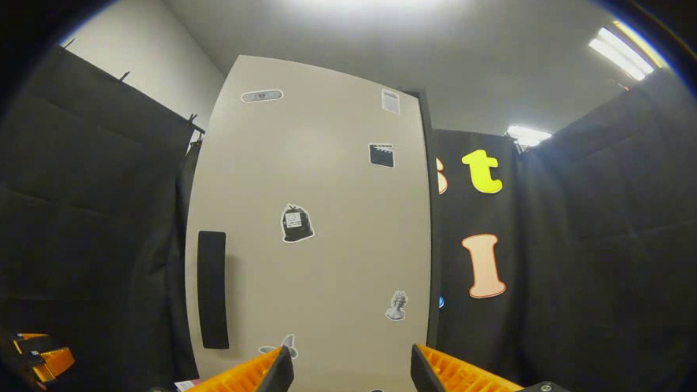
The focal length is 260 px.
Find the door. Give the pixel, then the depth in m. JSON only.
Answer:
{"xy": [317, 263], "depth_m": 0.288}

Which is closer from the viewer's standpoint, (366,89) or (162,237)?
(366,89)

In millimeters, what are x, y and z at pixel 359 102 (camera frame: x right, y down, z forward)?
(16, -170, 378)

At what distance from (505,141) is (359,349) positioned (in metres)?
1.31

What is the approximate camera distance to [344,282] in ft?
0.97

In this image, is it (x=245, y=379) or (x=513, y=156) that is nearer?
(x=245, y=379)

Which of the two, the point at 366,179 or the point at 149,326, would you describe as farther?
the point at 149,326

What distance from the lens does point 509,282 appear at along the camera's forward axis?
0.79 meters

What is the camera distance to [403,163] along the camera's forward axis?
1.267 feet

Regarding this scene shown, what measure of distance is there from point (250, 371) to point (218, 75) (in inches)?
98.33

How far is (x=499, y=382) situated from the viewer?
6.5 cm

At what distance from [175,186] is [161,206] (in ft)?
0.38

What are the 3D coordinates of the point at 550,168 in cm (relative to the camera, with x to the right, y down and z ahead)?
(85.9, -18.5, 82.6)

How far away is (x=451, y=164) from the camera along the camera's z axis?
1.09 m

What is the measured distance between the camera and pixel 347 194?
1.079 ft

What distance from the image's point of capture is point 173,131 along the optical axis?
1074 mm

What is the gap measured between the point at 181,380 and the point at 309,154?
3.298 feet

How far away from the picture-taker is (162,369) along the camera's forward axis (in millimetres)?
516
